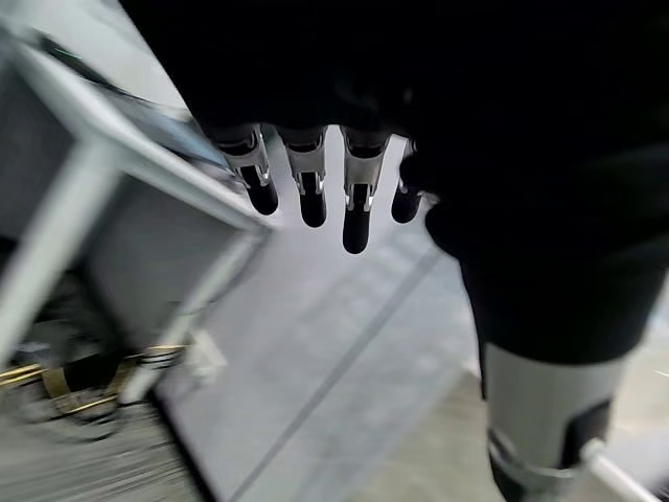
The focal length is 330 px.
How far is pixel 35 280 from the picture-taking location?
54.9cm

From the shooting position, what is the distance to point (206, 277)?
89.0 cm

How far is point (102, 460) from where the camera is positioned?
0.756 meters

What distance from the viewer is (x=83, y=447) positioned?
0.756 m

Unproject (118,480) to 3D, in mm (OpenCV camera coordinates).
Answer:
(-505, 474, 741)

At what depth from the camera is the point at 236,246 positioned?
3.040 feet

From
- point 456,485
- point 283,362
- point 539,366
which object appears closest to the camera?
point 539,366

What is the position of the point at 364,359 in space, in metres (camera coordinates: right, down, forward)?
(0.048, 0.198, 0.727)

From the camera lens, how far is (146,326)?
93.6 cm

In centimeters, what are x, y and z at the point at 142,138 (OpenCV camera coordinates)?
(-34.0, -22.4, 56.2)

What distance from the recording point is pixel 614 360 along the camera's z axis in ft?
0.227

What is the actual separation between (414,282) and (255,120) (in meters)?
0.689

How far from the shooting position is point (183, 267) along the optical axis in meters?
0.941

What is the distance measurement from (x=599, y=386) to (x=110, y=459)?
1007mm

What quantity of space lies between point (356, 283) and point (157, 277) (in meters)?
0.611

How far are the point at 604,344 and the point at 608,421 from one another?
2.8 centimetres

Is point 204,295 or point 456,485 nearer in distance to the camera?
point 456,485

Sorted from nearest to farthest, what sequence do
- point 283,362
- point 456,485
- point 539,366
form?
point 539,366
point 456,485
point 283,362

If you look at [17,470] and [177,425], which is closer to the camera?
[17,470]

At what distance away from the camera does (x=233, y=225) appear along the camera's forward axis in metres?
0.880

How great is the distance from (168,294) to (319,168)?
0.937 m

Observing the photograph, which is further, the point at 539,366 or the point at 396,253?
the point at 396,253

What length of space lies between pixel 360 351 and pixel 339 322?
0.084 meters
